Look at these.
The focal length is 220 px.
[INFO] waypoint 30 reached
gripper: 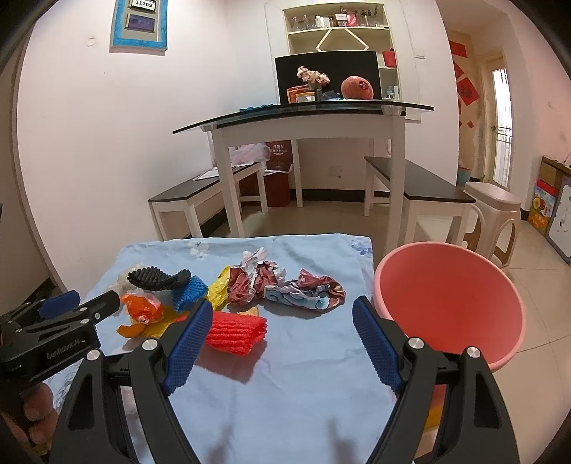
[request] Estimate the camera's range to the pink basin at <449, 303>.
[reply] Approx. 282 mm
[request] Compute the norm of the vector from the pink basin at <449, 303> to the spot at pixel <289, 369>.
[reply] Approx. 289 mm
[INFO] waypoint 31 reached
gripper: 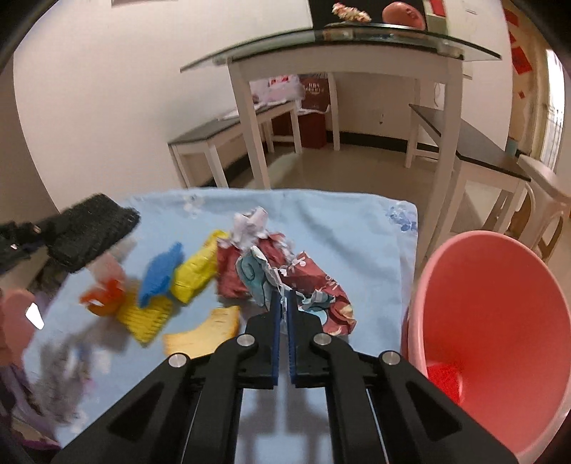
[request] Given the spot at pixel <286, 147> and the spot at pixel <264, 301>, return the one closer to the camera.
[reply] The spot at pixel <264, 301>
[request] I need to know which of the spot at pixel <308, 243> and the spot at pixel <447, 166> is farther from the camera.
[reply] The spot at pixel <447, 166>
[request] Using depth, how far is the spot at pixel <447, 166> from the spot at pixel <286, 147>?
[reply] Approx. 1499 mm
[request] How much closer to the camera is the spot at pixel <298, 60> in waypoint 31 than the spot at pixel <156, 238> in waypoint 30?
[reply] 699 mm
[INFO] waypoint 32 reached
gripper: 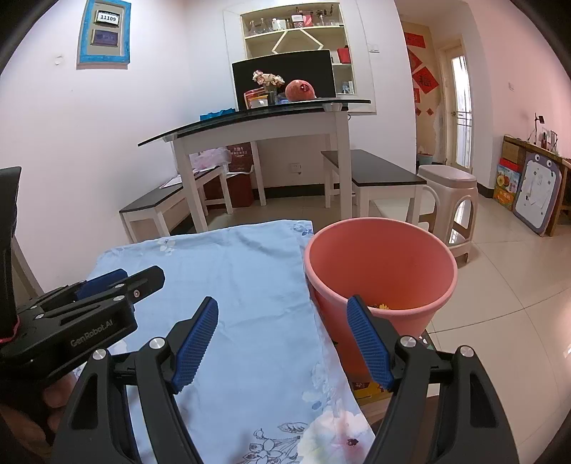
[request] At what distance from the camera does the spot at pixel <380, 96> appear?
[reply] Approx. 1417 mm
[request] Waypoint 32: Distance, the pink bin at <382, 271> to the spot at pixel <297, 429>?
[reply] Approx. 324 mm
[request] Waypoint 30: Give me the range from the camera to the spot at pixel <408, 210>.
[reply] Approx. 677 mm
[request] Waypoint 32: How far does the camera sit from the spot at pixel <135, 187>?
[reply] Approx. 1113 mm
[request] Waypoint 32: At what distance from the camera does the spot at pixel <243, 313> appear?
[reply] Approx. 271 mm
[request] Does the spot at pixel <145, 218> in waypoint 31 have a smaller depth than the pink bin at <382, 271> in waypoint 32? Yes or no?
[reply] Yes
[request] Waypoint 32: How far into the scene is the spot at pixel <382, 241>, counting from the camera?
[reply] Approx. 371 mm
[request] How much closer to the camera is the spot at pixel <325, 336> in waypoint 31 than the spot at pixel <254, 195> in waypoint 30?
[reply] 1839 mm
